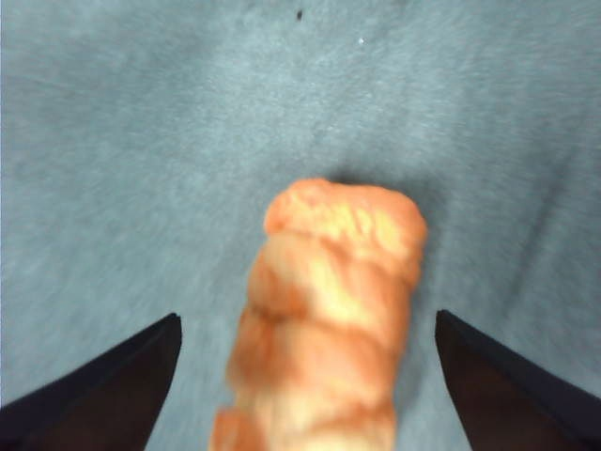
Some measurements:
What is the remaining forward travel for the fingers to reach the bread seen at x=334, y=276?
0.7 centimetres
